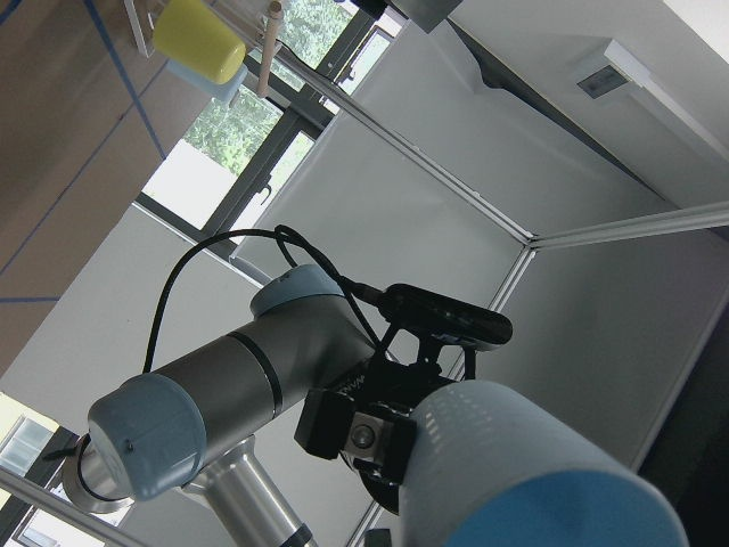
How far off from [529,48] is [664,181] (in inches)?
44.46

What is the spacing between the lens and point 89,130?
30.94 inches

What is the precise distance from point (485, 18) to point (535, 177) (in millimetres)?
879

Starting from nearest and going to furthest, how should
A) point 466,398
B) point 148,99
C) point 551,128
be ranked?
1. point 466,398
2. point 148,99
3. point 551,128

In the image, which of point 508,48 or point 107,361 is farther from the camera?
point 508,48

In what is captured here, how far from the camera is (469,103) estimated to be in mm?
2899

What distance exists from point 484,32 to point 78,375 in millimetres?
2553

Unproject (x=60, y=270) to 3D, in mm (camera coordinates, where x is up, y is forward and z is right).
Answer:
(12, 1075, -618)

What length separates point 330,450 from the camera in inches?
9.93

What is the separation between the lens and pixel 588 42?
7.937 ft

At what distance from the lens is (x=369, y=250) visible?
2.636m

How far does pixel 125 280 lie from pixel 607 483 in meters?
2.386

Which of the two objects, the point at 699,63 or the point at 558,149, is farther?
the point at 558,149

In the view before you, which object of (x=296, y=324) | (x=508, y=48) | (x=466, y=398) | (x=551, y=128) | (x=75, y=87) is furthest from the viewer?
(x=551, y=128)

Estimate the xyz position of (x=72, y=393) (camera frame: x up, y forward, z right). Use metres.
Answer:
(-0.491, 2.219, -1.228)

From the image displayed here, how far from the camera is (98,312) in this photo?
225.2 cm

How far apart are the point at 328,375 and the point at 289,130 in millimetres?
2466

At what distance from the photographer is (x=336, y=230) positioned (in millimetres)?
2598

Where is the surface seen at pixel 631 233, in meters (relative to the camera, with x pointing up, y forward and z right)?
(0.091, 1.100, 0.554)

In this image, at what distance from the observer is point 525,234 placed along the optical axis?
1.460m

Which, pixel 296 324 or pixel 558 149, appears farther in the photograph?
pixel 558 149

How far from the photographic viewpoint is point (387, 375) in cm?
37.5

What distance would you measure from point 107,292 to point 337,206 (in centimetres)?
110.3
